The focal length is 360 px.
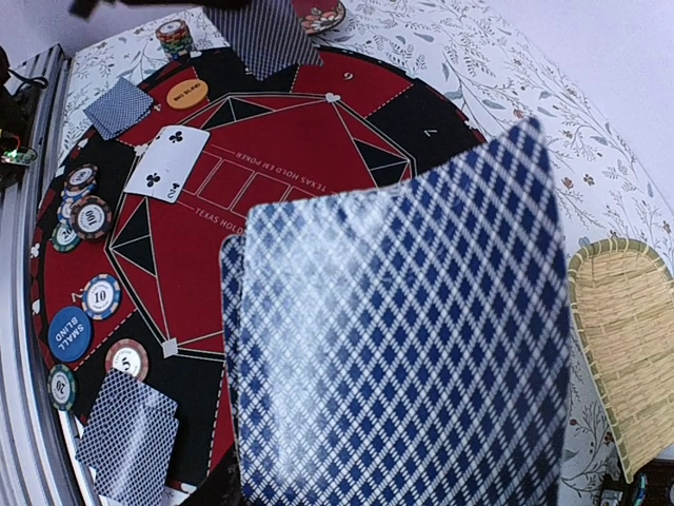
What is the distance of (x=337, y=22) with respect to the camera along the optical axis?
402mm

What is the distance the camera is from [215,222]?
0.948ft

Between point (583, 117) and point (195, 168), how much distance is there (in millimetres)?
494

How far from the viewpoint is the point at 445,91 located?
1.250 ft

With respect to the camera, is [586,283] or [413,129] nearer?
[586,283]

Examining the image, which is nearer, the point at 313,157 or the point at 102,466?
the point at 102,466

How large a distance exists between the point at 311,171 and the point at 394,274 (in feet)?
0.888

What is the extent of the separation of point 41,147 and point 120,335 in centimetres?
28.7

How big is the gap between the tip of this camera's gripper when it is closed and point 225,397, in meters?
0.170

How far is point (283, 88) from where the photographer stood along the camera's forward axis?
0.362 metres

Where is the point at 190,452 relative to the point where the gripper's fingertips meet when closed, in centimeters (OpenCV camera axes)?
(-10.8, 9.1, 12.0)

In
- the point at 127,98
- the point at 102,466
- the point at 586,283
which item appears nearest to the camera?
the point at 102,466

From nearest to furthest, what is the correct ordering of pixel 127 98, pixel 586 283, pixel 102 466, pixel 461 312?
pixel 461 312 < pixel 102 466 < pixel 586 283 < pixel 127 98

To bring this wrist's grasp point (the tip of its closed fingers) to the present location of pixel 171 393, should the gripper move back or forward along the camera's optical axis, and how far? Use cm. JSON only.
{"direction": "forward", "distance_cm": 13.6}

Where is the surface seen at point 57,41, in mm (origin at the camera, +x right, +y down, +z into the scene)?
(-489, -363, 413)

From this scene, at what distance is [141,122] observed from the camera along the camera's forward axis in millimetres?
333

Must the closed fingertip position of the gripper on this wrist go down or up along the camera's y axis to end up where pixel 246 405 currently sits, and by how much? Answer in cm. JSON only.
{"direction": "up", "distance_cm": 2.3}

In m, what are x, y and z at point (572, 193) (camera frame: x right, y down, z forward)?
(0.256, -0.063, 0.333)

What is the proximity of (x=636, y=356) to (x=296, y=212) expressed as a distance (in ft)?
1.175

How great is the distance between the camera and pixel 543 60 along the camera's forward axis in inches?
17.46

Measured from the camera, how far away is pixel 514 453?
0.044m

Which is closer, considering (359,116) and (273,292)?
(273,292)

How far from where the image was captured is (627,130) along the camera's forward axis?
0.376 metres

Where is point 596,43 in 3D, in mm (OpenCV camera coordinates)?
(369, -297, 361)

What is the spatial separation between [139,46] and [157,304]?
1.281 ft

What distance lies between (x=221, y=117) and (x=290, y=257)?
0.328 metres

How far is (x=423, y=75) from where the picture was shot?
391 mm
